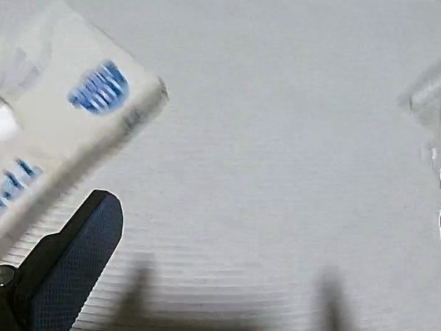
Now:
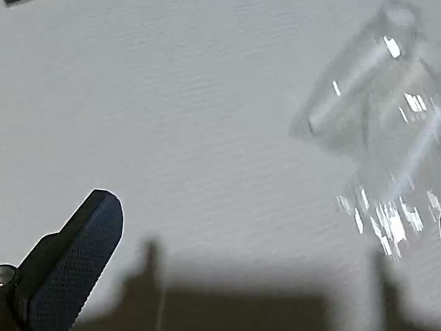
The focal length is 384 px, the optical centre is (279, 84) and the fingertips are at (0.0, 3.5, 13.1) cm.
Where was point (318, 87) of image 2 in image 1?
[420, 79]
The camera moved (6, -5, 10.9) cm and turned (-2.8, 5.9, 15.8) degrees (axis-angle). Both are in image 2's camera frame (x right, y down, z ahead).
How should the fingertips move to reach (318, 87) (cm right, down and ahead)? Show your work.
In image 1: (420, 79)
Lens distortion: small
With the camera's turn undone = (420, 79) rotated by (2.8, -5.9, -15.8) degrees = (369, 29)
Parallax in y = 29 - 87 = -58 px
Pixels from centre = 29 - 84 = -55 px
Depth = (focal length · move down - pixels from centre · move ahead) / parallax = (384 · (-5) - (-55) · 10.9) / (-58) = (-1920 - (-599.5)) / (-58) = -1320.5 / (-58) = 22.8 cm
Right of the camera = (x - centre x) · depth / focal length = (318 - 279) · 22.8 / 384 = 2.3 cm
Down from the camera = (y - centre y) · depth / focal length = (87 - 84) · 22.8 / 384 = 0.2 cm
Offset = (right, down, depth) - fingertips = (2.3, 0.2, 22.8) - (0.0, 3.5, 13.1) = (2.3, -3.3, 9.7) cm
Between the fingers? no
